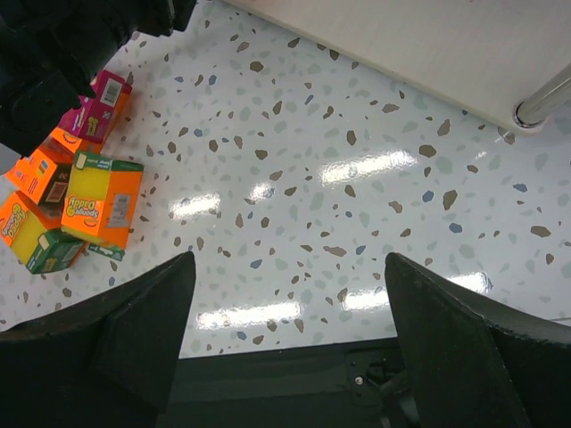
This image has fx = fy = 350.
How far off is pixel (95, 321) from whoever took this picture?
7.5 centimetres
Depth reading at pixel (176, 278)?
12.4 centimetres
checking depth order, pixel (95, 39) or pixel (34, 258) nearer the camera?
pixel (95, 39)
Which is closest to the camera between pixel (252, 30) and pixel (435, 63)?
pixel (435, 63)
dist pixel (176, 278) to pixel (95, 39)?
29.9 centimetres
